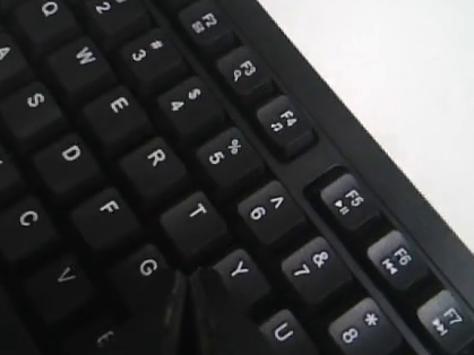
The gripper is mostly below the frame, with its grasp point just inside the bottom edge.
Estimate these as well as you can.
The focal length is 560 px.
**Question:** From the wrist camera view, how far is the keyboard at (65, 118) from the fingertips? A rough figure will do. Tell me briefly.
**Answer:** I estimate 3 inches.

